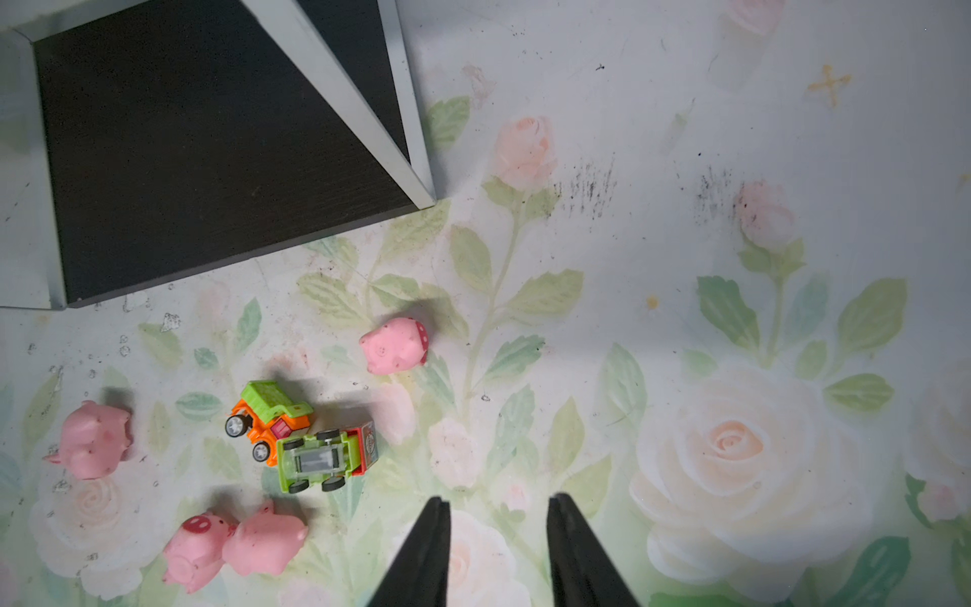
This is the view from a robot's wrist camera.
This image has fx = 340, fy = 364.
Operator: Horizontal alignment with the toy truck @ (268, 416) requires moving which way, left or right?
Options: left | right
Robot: left
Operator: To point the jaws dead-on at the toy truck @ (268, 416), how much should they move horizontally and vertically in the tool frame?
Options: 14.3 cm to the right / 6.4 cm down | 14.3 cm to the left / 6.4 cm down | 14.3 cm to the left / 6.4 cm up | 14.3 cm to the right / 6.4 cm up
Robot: 14.3 cm to the left / 6.4 cm down
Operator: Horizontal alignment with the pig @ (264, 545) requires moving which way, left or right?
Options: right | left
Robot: left
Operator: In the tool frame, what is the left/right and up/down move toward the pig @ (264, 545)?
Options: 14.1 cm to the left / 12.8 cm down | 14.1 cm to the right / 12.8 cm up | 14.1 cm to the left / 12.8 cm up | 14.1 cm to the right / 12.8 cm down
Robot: 14.1 cm to the left / 12.8 cm down
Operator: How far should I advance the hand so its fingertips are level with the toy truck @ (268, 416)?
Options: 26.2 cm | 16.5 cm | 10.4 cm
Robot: 10.4 cm
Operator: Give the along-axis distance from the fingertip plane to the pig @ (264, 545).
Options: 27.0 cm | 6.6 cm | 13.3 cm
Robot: 6.6 cm
